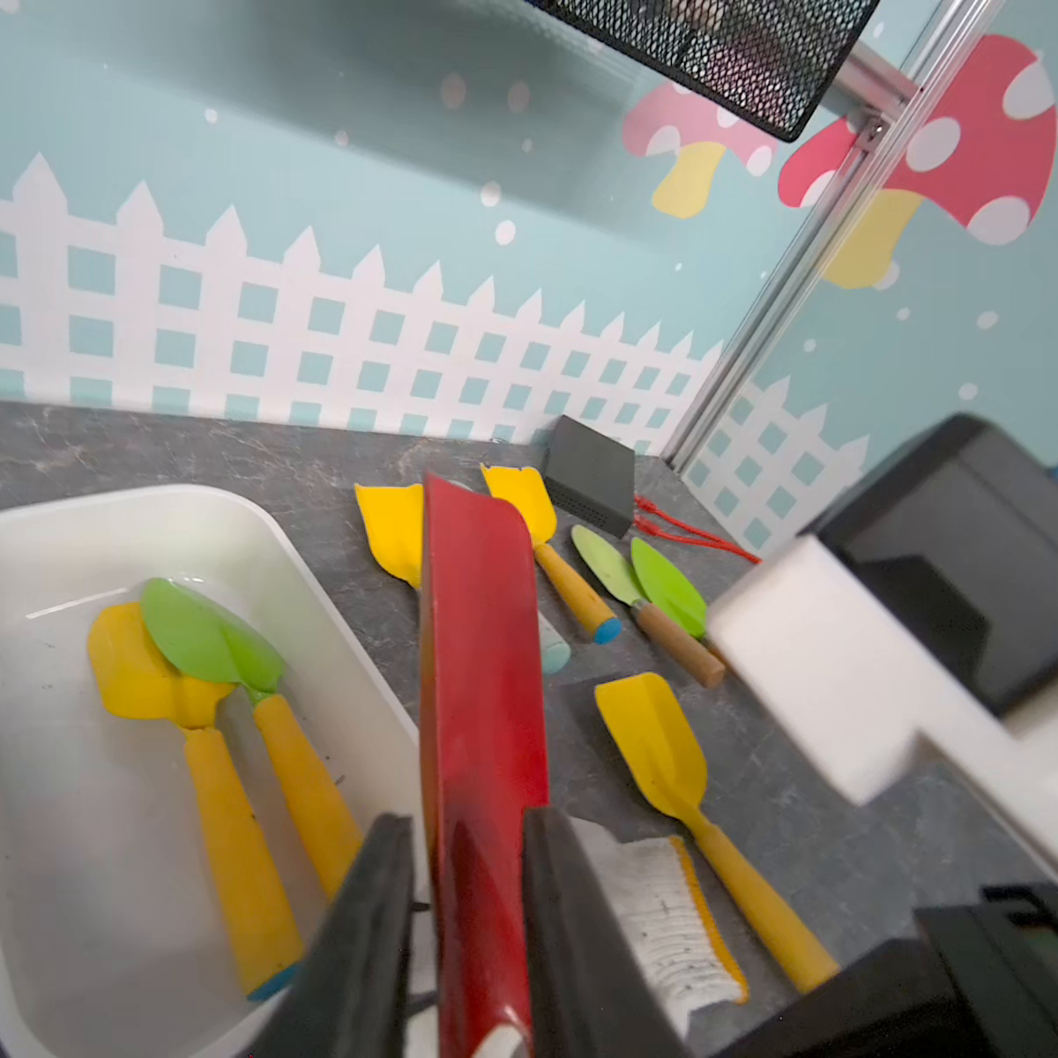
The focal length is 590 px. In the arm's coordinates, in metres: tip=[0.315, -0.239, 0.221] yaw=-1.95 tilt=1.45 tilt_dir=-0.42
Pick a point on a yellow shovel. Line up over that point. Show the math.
Yellow shovel: pixel (147, 689)
Spot straight below the gripper: (459, 846)
Gap right in the picture ≈ -0.099 m
Gap up in the picture ≈ 0.140 m
Picture right, in the arm's axes = (cos(yaw), sin(yaw)) = (cos(-1.95), sin(-1.95)) = (-0.370, -0.929)
Picture up, in the arm's axes = (-sin(yaw), cos(yaw)) = (0.929, -0.370)
Move = gap right * picture right + gap up * picture up = -0.099 * (-0.370, -0.929) + 0.140 * (0.929, -0.370) = (0.167, 0.040) m
Goal = tip + move = (0.315, -0.239) + (0.167, 0.040) = (0.482, -0.199) m
Length of the move = sqrt(0.167^2 + 0.040^2) = 0.172 m
Already lined up (within 0.02 m)? 0.172 >= 0.02, so no
